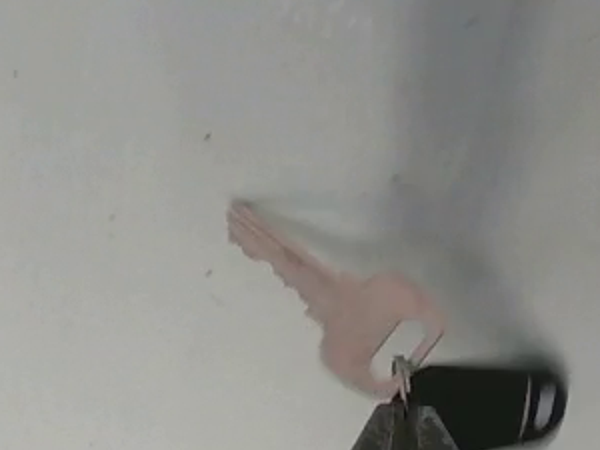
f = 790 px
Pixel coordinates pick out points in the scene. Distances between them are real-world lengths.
> what is distance between point <277, 243> and point <407, 173>
A rough figure will do.
34 mm.
> How far does the camera sit from point <407, 173>? A rough figure will do.
162 mm.
> How far does the blurred black key at <489, 407> lie from the point of view of this shot? A rough figure will do.
184 mm.
> Is distance camera to point <399, 113> smaller than 350 mm? (Y/N)
Y.
> What distance separates point <99, 389> from the camera? A rough figure will do.
210 mm.
> How much distance separates the camera from point <17, 73>? A rough figure will do.
171 mm.
> At what distance from the camera does point <69, 43> appear? A rough figure will do.
166 mm.
> What distance separates point <277, 243> from the camera? A rough figure will do.
177 mm.
